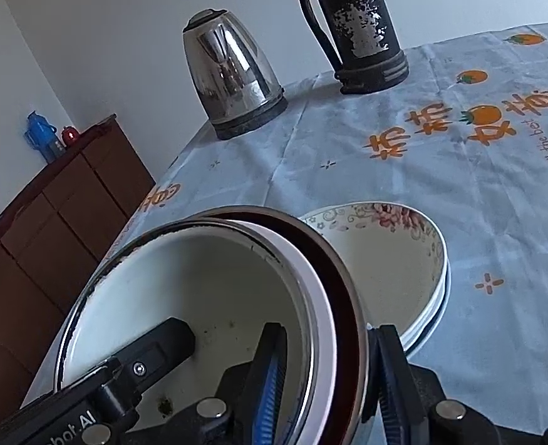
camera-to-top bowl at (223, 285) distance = 0.156 m
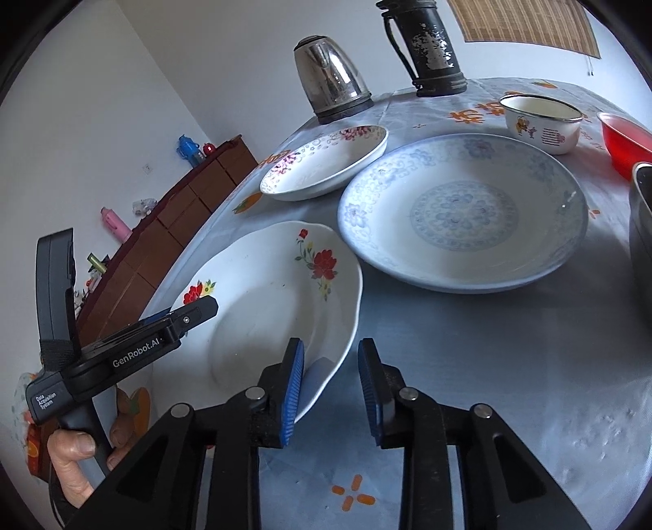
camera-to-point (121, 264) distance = 1.285 m
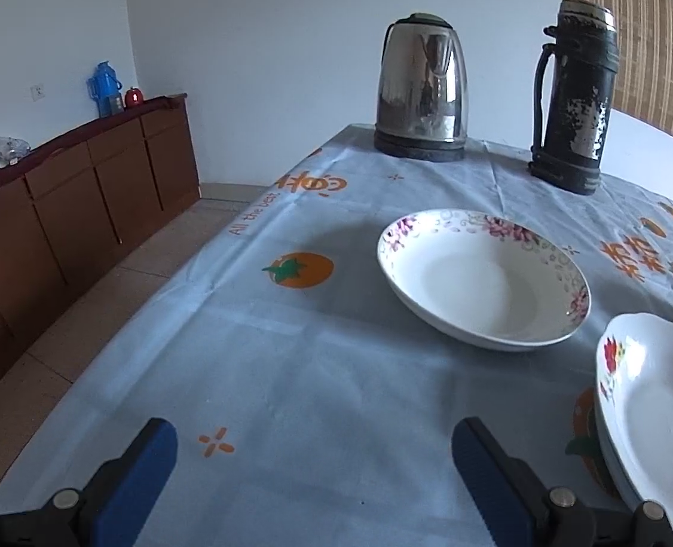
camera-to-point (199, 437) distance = 0.175 m
